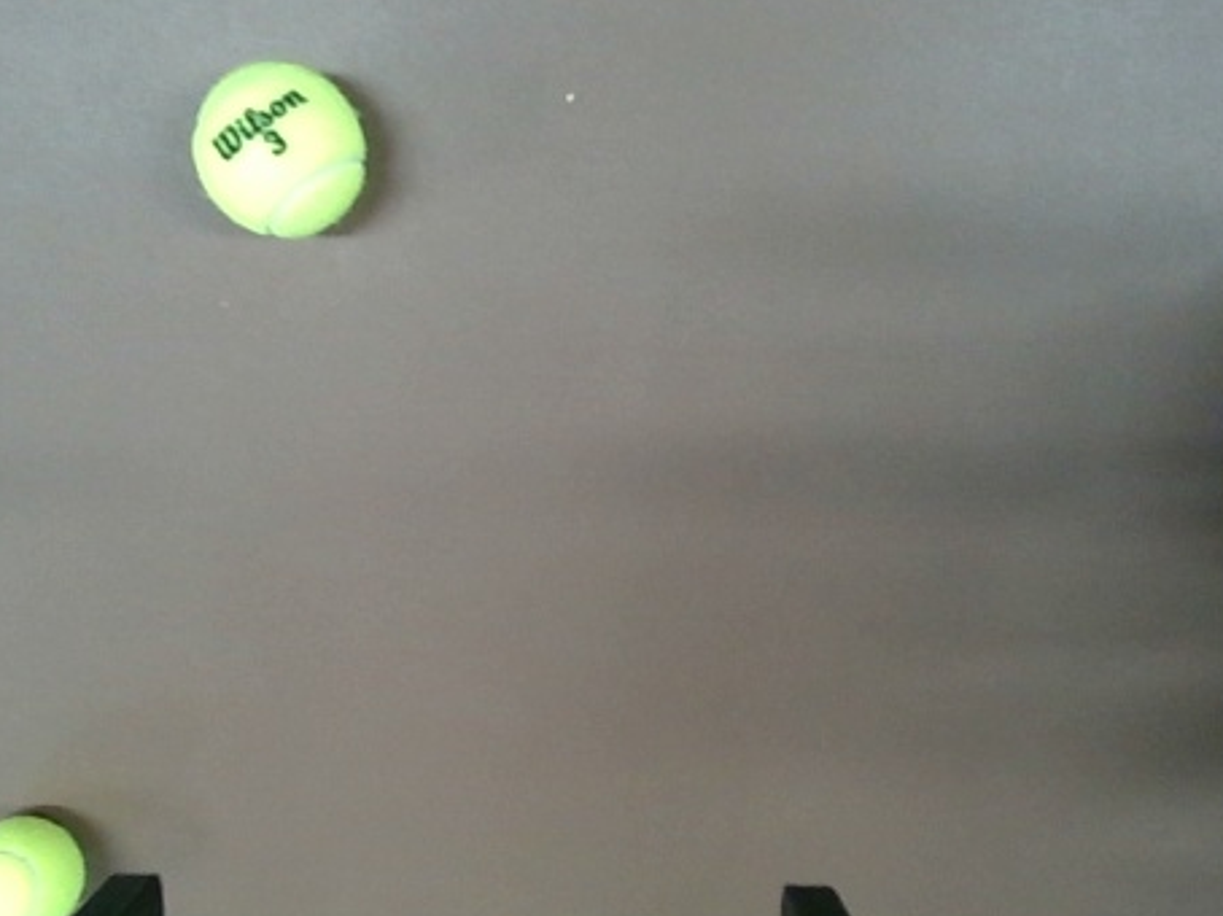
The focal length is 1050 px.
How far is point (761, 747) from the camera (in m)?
0.565
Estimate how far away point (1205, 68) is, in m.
0.439
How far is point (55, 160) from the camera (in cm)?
46.0
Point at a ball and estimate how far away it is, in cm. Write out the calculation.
Pixel: (276, 144)
Edge pixels: (192, 150), (365, 150)
Size in the image = 365 - 192 = 173 px
Real size ≈ 6.7 cm
Depth = focal length · real size / size in the image = 1050 · 6.7 / 173 = 40.7 cm
